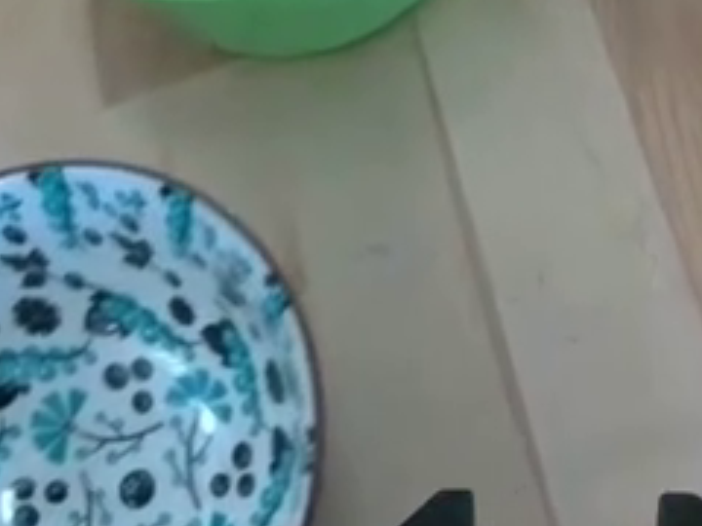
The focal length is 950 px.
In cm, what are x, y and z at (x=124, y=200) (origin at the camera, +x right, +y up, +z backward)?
(-4.5, 1.2, -20.3)

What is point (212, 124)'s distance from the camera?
10.42 inches

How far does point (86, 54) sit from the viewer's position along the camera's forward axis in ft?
0.938

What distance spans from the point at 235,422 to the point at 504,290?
0.070 metres

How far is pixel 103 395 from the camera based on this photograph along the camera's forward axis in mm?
233

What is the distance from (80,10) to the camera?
0.292 m

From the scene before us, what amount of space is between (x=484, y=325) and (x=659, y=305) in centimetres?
4.1

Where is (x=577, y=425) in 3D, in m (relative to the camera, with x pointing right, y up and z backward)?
(0.051, -0.036, -0.206)

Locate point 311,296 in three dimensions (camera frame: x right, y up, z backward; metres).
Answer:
(-0.009, -0.009, -0.237)

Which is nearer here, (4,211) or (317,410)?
(317,410)

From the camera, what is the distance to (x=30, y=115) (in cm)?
28.4

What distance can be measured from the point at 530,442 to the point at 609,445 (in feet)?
0.058

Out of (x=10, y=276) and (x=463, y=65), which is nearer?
(x=10, y=276)

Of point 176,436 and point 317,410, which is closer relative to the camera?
point 317,410

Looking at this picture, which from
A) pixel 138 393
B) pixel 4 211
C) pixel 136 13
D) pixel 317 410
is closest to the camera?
pixel 317 410

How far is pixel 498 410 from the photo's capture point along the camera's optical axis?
213 millimetres

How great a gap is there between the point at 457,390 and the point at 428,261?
0.033 metres

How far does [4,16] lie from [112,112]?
2.08 inches

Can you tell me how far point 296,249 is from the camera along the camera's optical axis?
0.798ft

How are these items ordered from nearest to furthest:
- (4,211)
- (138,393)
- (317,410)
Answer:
1. (317,410)
2. (4,211)
3. (138,393)

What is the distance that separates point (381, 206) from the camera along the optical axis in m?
0.240

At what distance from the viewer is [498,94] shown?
0.242m
